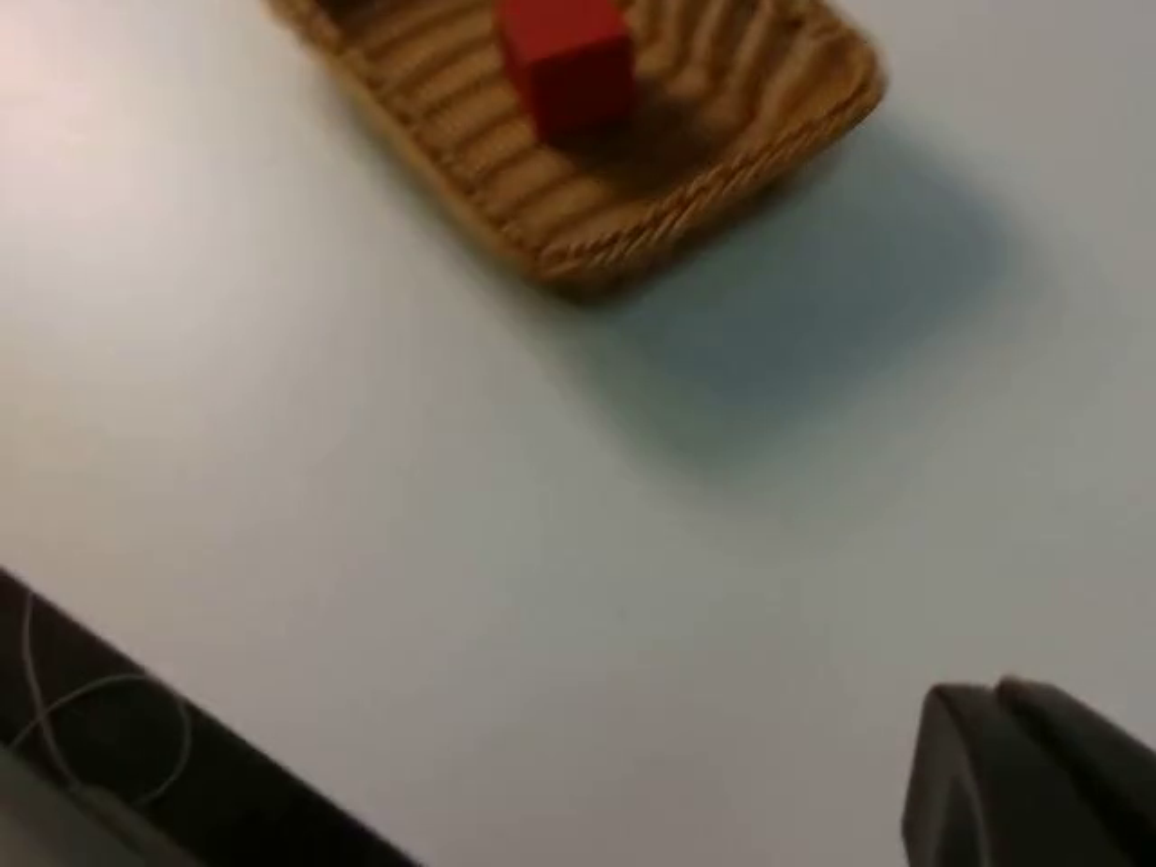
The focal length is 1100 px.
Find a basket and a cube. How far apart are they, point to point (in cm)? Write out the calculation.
Basket: pixel (615, 232), depth: about 44.2 cm
Cube: pixel (566, 64), depth: about 49.8 cm
Offset across the image: about 8.9 cm
Depth offset = 49.8 - 44.2 = 5.6 cm
Straight-line distance = sqrt(offset across the image^2 + depth offset^2) = sqrt(8.9^2 + 5.6^2) = 10.5 cm
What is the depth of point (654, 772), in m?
0.40
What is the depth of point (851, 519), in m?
0.44
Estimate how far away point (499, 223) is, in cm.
45.3
